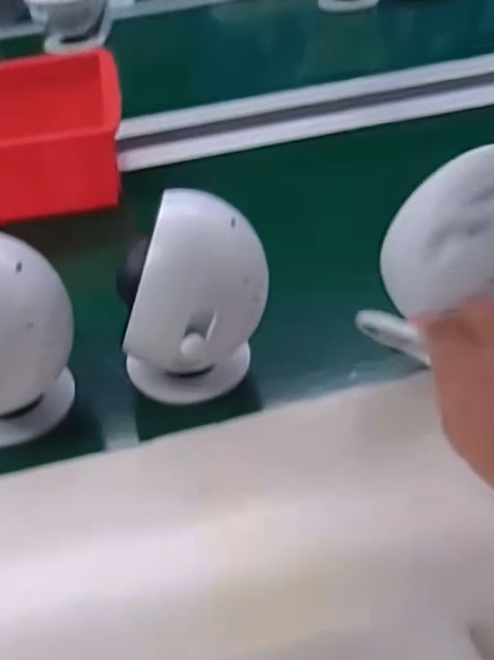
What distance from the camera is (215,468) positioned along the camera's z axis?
0.412 meters

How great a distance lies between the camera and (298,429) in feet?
1.440

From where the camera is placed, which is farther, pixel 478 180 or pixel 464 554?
pixel 478 180

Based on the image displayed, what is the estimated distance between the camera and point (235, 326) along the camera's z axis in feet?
1.373

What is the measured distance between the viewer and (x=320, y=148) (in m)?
0.721

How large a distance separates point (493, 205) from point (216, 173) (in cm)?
38.2

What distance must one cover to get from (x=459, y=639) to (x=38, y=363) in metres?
0.283

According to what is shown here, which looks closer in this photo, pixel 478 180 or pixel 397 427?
pixel 478 180

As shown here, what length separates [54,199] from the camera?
26.76 inches

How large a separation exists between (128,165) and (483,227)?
0.520 meters

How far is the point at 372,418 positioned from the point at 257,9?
3.227ft

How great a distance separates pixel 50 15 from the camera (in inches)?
37.69

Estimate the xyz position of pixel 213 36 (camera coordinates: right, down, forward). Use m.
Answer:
(-0.067, -0.508, 1.246)

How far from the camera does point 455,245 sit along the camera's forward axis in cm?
38.9

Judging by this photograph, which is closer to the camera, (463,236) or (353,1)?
(463,236)

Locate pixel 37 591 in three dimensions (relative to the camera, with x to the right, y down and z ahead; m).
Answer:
(-0.123, 0.154, 0.351)

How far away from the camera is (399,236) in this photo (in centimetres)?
41.7

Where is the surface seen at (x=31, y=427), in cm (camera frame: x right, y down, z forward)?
(-15.6, 7.1, 44.9)

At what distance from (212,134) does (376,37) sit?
50.0 cm

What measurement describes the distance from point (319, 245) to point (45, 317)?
1.300ft

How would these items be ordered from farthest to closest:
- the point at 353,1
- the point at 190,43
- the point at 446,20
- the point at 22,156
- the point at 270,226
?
1. the point at 446,20
2. the point at 190,43
3. the point at 353,1
4. the point at 270,226
5. the point at 22,156

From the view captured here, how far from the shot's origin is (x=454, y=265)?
0.390 metres

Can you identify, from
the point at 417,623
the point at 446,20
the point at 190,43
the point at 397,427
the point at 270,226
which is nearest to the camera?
the point at 417,623
